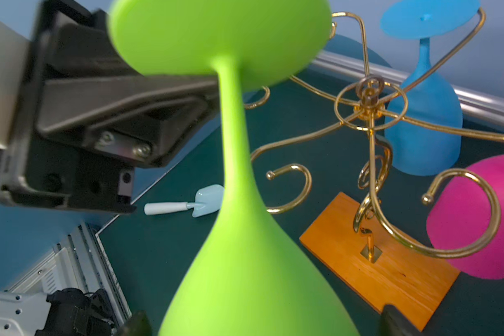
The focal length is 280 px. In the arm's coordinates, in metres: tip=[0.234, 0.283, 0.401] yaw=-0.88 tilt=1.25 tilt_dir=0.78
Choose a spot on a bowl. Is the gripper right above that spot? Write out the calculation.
Bowl: pixel (246, 279)
Where the gripper would land: (255, 322)
Gap right in the picture ≈ 0.006 m (measured in the arm's xy plane; from this camera angle, the point appears left of the landing spot)
Gap up in the picture ≈ 0.001 m
Picture right, in the arm's axes = (cos(yaw), sin(yaw)) = (cos(-0.88), sin(-0.88)) = (0.637, -0.771)
Picture up, in the arm's axes = (-sin(yaw), cos(yaw)) = (0.771, 0.637)
Move = gap right × picture right + gap up × picture up = 0.006 × (0.637, -0.771) + 0.001 × (0.771, 0.637) = (0.005, -0.004) m
Goal = tip + move = (0.234, 0.283) + (0.005, -0.004) = (0.239, 0.279) m
Distance to move = √(0.005² + (-0.004)²) = 0.006 m
Lined up (within 0.02 m)? 0.006 < 0.02, so yes
